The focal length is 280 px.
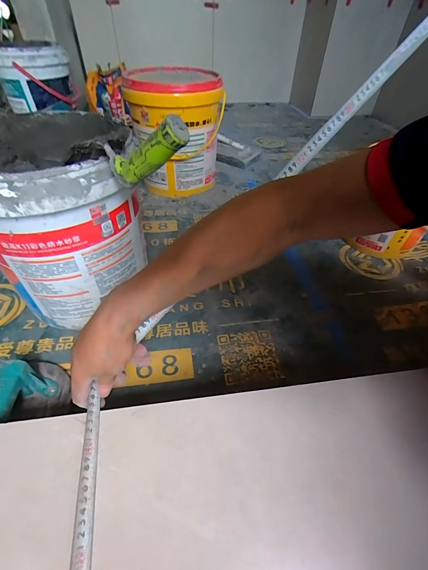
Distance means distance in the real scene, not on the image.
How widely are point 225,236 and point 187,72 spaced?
0.91 m

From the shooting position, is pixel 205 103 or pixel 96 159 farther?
pixel 205 103

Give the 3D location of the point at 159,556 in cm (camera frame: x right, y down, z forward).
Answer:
(-5.6, 28.1, 29.2)

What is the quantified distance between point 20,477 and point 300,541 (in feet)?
1.07

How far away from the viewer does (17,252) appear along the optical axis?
0.45 m

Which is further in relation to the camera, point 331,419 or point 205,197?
point 205,197

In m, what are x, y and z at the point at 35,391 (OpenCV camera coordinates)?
(-0.308, 0.183, 0.487)

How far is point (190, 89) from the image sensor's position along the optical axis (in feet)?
2.59

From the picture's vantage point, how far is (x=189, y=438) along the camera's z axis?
346mm

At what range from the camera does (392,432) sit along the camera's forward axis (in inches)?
13.62

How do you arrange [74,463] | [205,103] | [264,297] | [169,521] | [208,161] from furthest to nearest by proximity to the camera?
[208,161]
[205,103]
[264,297]
[74,463]
[169,521]

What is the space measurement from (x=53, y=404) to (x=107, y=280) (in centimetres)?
23.0

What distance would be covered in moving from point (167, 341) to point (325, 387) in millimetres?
317

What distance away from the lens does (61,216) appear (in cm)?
41.8

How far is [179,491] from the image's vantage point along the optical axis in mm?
319

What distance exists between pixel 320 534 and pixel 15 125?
2.613ft

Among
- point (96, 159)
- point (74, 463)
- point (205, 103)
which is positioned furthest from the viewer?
point (205, 103)

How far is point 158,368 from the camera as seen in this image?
0.54m

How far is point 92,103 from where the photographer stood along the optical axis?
1439 millimetres

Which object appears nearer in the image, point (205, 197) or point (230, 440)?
point (230, 440)

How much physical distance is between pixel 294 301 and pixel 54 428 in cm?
52.1

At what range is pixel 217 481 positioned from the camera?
0.32 meters

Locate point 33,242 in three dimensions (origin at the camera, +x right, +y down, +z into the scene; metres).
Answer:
(-0.276, -0.065, 0.432)
